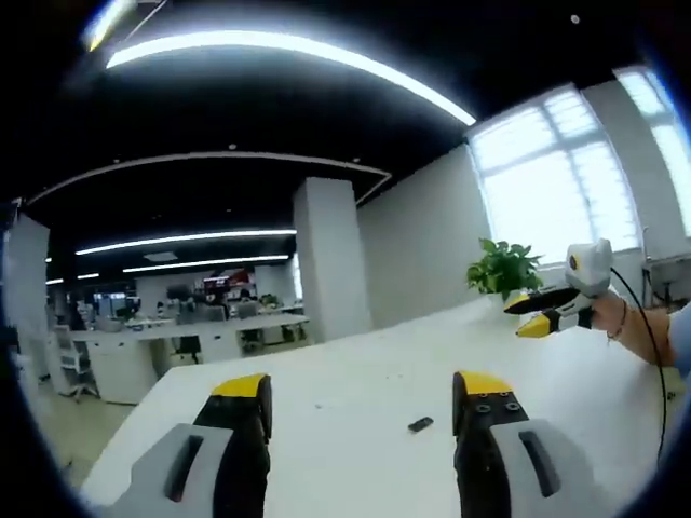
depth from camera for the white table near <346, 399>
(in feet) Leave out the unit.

1.4

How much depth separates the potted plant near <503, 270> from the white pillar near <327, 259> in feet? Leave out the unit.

5.6

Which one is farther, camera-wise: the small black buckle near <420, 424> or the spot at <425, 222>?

spot at <425, 222>

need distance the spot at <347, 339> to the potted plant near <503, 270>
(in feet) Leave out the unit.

2.5

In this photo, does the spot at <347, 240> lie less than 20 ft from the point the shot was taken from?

yes

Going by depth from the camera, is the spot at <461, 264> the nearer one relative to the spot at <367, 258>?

yes

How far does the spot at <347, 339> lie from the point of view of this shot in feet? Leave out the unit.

3.5

